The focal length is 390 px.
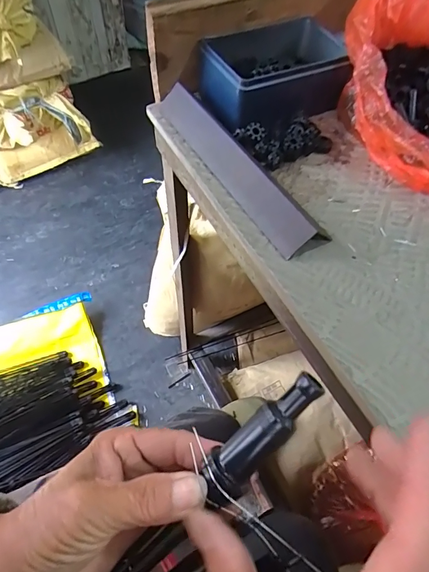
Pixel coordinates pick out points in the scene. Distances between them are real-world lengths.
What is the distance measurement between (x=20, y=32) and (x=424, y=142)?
1.415m

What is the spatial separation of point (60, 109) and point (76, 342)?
2.811 feet

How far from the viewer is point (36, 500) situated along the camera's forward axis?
190 mm

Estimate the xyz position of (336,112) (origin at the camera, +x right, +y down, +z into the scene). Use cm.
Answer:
(14.3, -20.3, 45.6)

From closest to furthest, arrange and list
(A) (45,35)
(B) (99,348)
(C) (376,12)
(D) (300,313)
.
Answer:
1. (D) (300,313)
2. (C) (376,12)
3. (B) (99,348)
4. (A) (45,35)

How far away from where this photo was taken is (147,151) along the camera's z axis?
5.246 ft

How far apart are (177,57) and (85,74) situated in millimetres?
1972

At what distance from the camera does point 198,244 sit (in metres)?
0.667

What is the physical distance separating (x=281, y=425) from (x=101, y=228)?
138.2 centimetres

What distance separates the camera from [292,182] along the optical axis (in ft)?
1.272

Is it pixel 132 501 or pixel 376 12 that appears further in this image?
pixel 376 12

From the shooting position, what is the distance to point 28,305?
1.243 meters

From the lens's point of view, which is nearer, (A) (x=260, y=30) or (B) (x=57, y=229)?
(A) (x=260, y=30)

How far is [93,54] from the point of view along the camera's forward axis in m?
1.980

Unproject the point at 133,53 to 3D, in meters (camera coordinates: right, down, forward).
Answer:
(-0.408, -1.174, 1.970)

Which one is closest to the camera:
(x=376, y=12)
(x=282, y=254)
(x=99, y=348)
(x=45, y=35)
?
(x=282, y=254)

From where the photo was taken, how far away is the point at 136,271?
51.55 inches

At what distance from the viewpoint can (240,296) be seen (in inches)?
33.15

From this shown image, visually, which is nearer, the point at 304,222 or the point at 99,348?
the point at 304,222

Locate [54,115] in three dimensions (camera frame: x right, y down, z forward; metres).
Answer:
(-0.582, -0.621, 1.416)

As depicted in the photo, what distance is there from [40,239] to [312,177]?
1.277 meters

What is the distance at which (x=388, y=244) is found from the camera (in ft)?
1.151

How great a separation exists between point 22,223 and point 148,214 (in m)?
0.471
